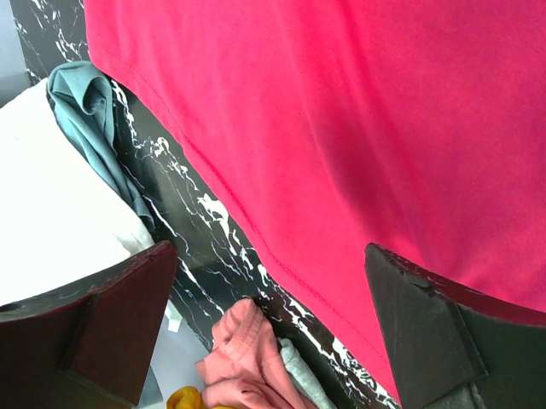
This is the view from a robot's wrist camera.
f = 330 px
camera-relative depth of the red cloth at x=345, y=123 versus the blue cloth at x=78, y=89: farther or closer?

closer

Which direction, right or left, would a robot push the blue cloth at x=78, y=89 to get it to the red cloth at x=345, y=123?

right

